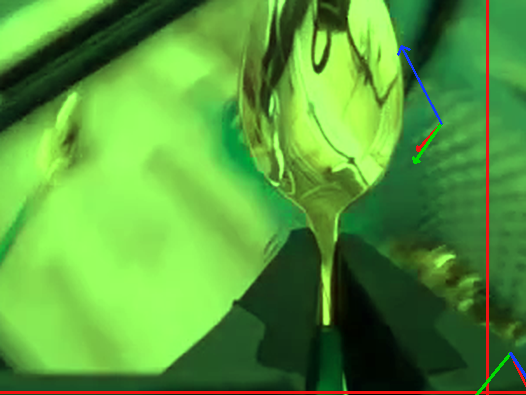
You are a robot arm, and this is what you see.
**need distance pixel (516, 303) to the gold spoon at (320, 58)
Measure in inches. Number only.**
9.7

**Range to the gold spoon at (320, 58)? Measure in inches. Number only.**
3.8

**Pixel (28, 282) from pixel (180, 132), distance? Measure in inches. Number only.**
6.5

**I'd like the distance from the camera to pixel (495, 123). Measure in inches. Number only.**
9.0

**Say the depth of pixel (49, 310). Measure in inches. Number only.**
15.9

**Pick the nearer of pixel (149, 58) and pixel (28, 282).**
pixel (28, 282)

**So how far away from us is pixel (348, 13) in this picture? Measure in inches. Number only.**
3.7

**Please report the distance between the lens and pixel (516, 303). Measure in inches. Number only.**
11.6

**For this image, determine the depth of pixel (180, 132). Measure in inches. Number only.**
18.8

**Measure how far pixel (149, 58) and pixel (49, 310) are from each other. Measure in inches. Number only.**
10.3

